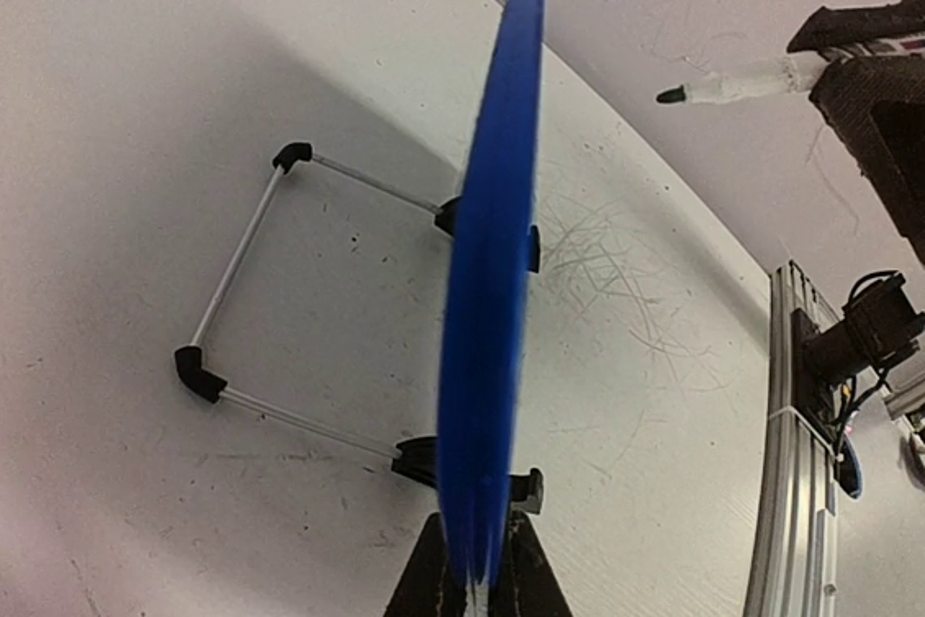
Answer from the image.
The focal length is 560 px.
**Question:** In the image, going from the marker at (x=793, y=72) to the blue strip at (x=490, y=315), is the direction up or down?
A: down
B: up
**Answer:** A

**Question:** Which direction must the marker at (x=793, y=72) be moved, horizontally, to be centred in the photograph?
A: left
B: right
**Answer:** A

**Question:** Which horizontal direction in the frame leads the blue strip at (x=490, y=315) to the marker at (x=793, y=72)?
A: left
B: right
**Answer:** B

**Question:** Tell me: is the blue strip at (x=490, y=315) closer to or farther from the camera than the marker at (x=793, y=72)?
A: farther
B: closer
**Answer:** B

